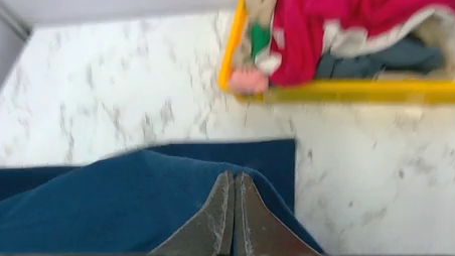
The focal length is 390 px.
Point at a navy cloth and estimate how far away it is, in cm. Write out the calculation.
Location: (408, 54)
Edges: (318, 63), (440, 52)
Apparent size = sqrt((440 - 318)^2 + (63 - 52)^2) = 122 px
Actual size ≈ 15.9 cm
Depth = focal length * actual size / apparent size = 390 * 15.9 / 122 = 50.8 cm
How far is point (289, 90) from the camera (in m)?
0.60
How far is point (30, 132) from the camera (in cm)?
77.5
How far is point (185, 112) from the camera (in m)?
0.69
